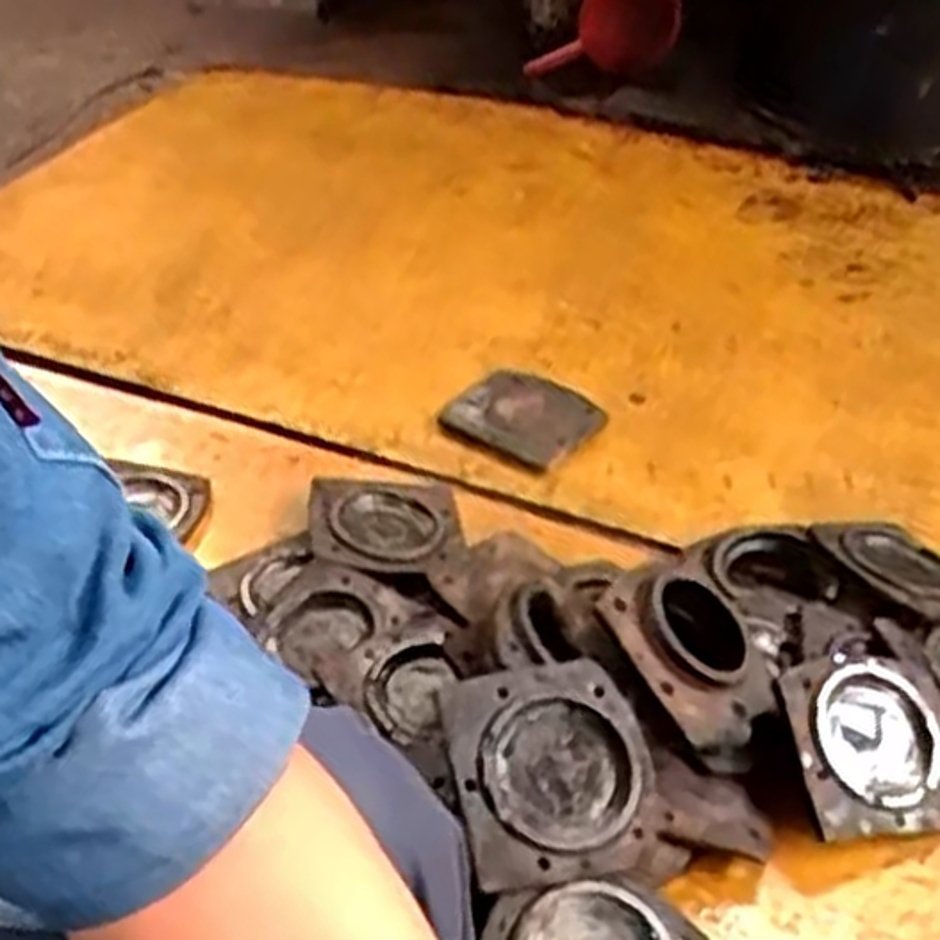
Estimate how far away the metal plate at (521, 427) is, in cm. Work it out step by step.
Edges: (437, 417), (606, 421)
Real size ≈ 20.5 cm
Apparent size = √((606 - 437)² + (421 - 417)²) = 169 px
Focal length ≈ 1300 px
Distance from the camera = focal length × real size / apparent size = 1300 × 20.5 / 169 = 157.7 cm
